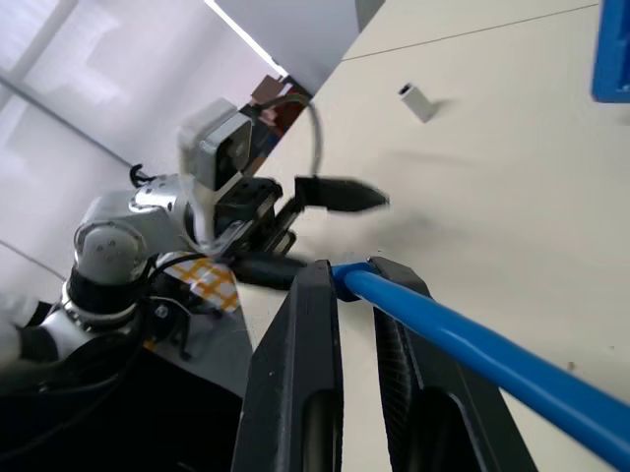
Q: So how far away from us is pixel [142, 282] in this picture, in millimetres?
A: approximately 338 millimetres
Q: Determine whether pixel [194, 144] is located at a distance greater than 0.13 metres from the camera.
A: yep
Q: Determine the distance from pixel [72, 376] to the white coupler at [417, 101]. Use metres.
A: approximately 0.405 metres
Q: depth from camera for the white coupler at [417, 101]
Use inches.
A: approximately 14.5 inches
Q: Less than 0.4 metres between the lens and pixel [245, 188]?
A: yep
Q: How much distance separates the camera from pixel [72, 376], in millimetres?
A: approximately 341 millimetres
